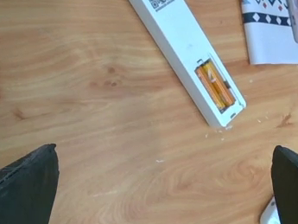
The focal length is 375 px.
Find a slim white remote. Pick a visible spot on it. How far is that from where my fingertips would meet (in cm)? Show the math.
Where the fingertips would meet: at (163, 151), depth ~ 14.9 cm
Slim white remote: at (183, 43), depth ~ 31.1 cm
Forward = object depth - fingertip depth = 31.1 - 14.9 = 16.2 cm
Right of the fingertips ~ 1.5 cm
Down from the fingertips ~ -7.0 cm
Total distance = sqrt(forward**2 + right**2 + down**2) = sqrt(16.2**2 + 1.5**2 + (-7.0)**2) = 17.7 cm
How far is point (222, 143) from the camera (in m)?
0.35
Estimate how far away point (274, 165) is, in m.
0.14
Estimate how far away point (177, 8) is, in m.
0.31
